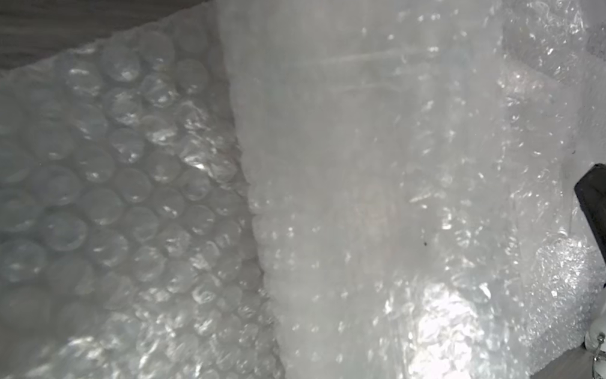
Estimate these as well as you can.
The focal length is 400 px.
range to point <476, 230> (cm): 9.7
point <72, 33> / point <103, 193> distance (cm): 3.9
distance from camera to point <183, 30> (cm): 13.3
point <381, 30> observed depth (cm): 8.6
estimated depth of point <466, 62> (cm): 8.7
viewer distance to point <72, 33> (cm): 12.3
